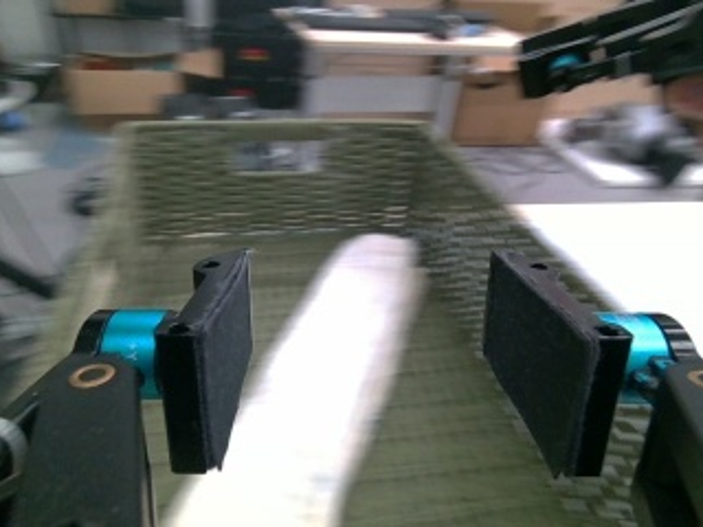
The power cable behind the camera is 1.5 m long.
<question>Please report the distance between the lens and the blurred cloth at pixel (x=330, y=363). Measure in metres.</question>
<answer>0.31 meters</answer>
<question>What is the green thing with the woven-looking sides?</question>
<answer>A basket</answer>
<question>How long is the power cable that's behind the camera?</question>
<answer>1.5 m</answer>
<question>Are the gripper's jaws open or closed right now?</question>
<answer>Open</answer>
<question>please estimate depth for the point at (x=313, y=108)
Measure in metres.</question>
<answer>1.93 meters</answer>
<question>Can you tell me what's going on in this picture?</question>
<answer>A robot gripper with two black padded jaws is held over a green woven basket with a long, blurry white item inside, in a cluttered room with cardboard boxes.</answer>
